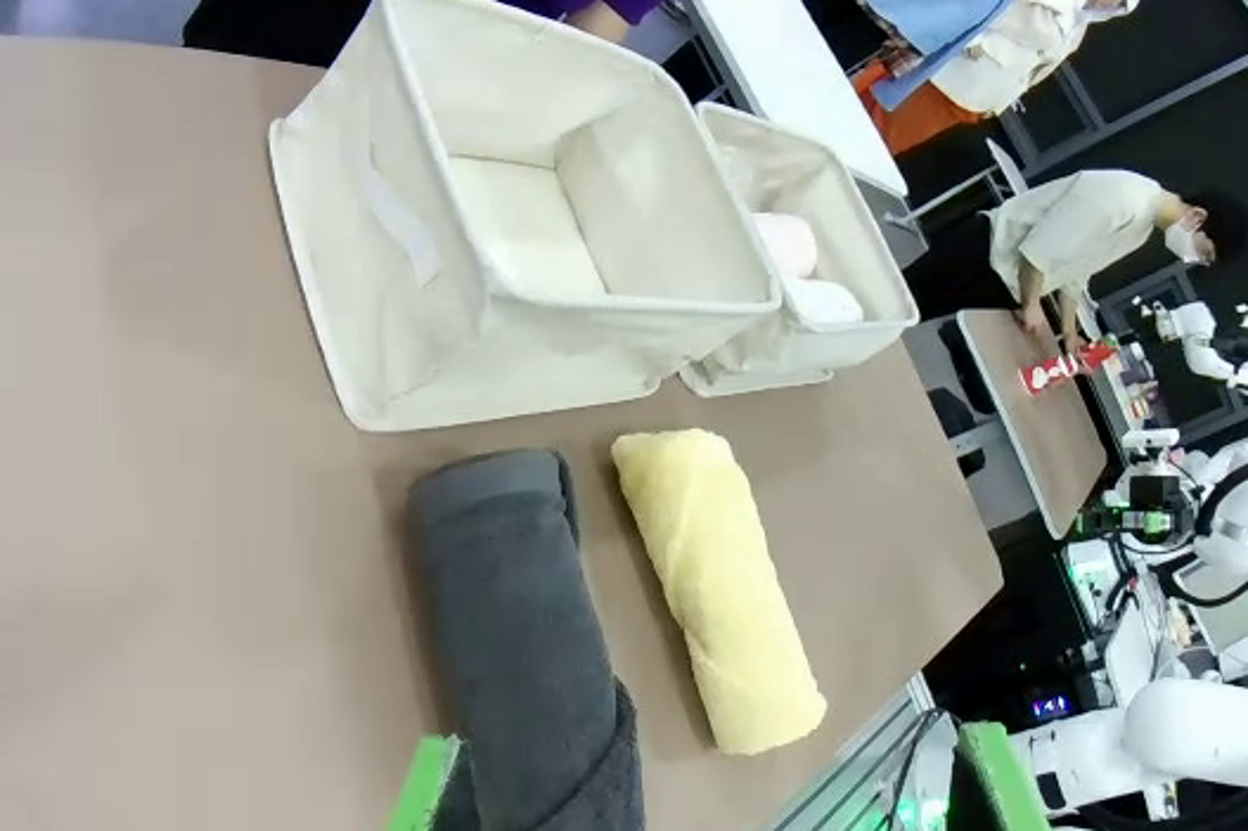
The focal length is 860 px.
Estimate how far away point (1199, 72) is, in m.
3.390
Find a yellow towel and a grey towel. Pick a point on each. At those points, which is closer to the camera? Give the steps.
Yellow towel: pixel (713, 585), depth: about 53.9 cm
Grey towel: pixel (524, 656), depth: about 38.9 cm
Comparison: 38.9 < 53.9
Answer: grey towel
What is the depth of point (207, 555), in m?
0.345
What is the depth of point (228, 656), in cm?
33.7
